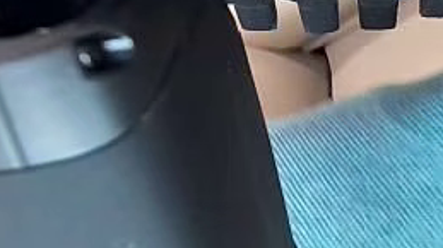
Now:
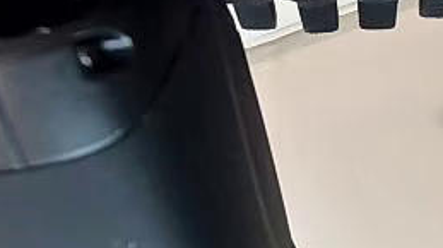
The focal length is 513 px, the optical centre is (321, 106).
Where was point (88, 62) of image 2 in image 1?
on the gripper
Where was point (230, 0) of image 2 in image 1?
on the gripper
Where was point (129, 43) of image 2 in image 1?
on the gripper
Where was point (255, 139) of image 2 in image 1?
on the gripper
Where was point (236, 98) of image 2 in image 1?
on the gripper
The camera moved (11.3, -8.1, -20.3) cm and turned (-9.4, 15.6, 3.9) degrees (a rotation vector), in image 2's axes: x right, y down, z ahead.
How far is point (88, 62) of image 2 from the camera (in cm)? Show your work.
In image 1: it moves with the camera, so can't triangulate
Depth by eye ≈ 4.7 cm
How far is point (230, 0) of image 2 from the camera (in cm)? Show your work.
In image 1: it moves with the camera, so can't triangulate
Depth by eye ≈ 10.3 cm
